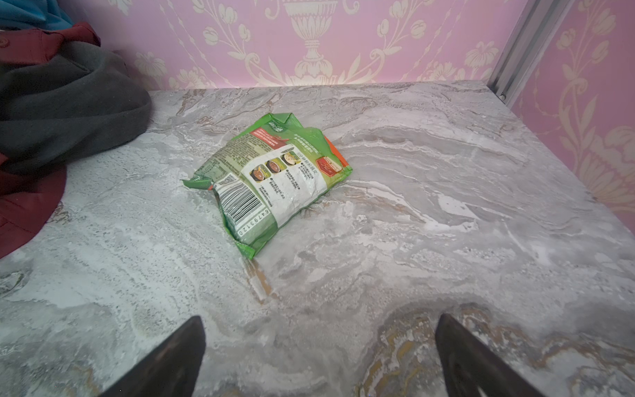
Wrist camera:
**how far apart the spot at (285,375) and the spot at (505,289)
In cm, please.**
Around 16.6 centimetres.

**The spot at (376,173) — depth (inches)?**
Around 9.9 inches.

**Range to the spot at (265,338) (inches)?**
Around 6.2 inches.

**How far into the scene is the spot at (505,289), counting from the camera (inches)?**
Around 6.8 inches.

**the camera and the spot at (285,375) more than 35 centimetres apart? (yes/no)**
No.

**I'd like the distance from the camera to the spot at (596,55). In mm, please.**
Around 278 millimetres.

